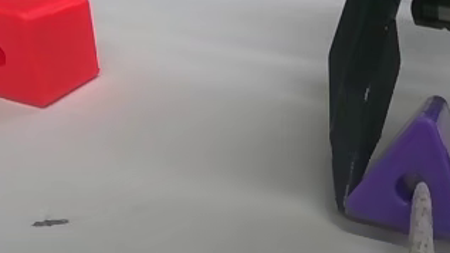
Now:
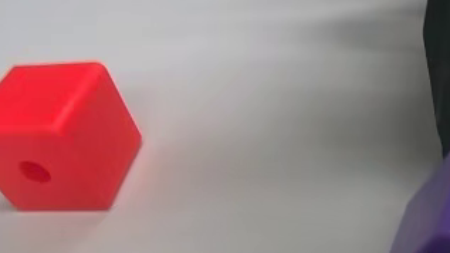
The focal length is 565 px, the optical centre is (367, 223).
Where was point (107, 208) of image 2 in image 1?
[45, 107]
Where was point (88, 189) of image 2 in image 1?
[34, 86]
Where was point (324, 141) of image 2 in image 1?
[246, 115]
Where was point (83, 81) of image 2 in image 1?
[65, 0]
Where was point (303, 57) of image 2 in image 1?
[259, 62]
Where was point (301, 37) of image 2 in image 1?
[266, 50]
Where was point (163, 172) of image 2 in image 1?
[105, 100]
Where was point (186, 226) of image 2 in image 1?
[103, 137]
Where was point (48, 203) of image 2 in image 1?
out of view
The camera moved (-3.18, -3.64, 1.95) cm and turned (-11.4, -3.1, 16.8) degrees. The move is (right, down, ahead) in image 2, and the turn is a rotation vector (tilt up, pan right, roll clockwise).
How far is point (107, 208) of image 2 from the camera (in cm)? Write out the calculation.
In image 1: (45, 107)
Lens distortion: small
Without the rotation = (45, 107) rotated by (11.4, 3.1, -16.8) degrees = (35, 89)
Shift in y = 89 - 208 = -119 px
Pixels from centre = 89 - 223 = -134 px
Depth = (focal length · move down - pixels from centre · move ahead) / shift = (565 · (-3.64) - (-134) · 1.95) / (-119) = (-2056.6 - (-261.3)) / (-119) = -1795.3 / (-119) = 15.1 cm
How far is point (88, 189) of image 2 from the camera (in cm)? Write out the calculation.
In image 1: (34, 86)
Lens distortion: small
Without the rotation = (34, 86) rotated by (11.4, 3.1, -16.8) degrees = (16, 71)
Shift in y = 71 - 189 = -118 px
Pixels from centre = 71 - 223 = -152 px
Depth = (focal length · move down - pixels from centre · move ahead) / shift = (565 · (-3.64) - (-152) · 1.95) / (-118) = (-2056.6 - (-296.4)) / (-118) = -1760.2 / (-118) = 14.9 cm
